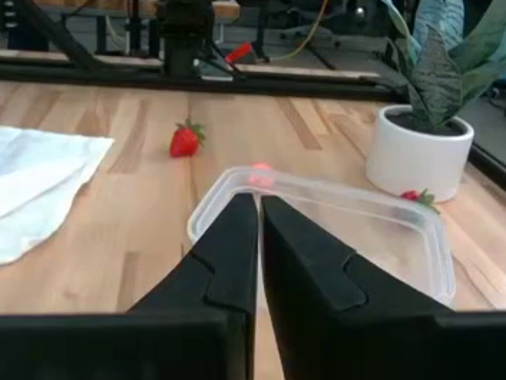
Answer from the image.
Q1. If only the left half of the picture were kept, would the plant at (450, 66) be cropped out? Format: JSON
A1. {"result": "yes"}

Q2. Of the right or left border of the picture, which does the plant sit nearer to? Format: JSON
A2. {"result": "right"}

